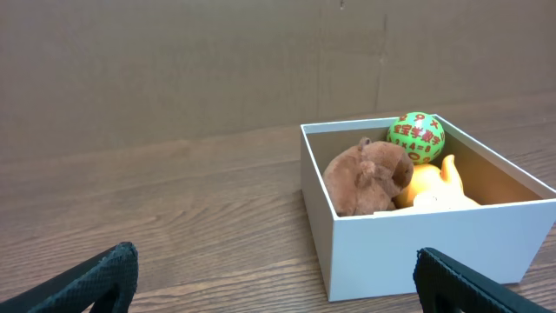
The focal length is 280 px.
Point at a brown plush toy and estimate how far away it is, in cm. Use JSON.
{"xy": [367, 175], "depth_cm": 29.1}
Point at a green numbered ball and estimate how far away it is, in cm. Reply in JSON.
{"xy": [415, 131], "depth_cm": 32.4}
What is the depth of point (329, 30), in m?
0.56
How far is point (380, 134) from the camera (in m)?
0.38
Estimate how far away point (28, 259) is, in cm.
32.8
